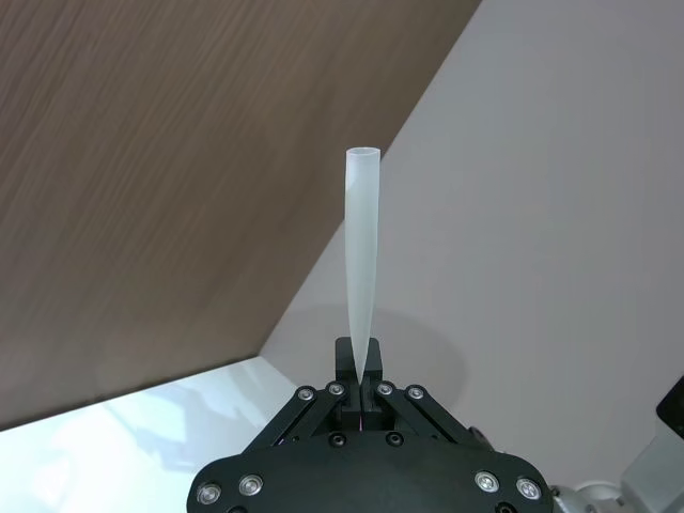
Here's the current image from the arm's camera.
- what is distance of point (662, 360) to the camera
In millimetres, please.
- 597 millimetres
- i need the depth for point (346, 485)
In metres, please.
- 0.122 metres
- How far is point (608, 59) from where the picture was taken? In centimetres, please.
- 62.5 centimetres
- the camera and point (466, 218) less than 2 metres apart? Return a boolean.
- true
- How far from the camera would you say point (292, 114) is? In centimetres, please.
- 46.2 centimetres
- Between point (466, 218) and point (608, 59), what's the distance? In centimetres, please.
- 31.2 centimetres
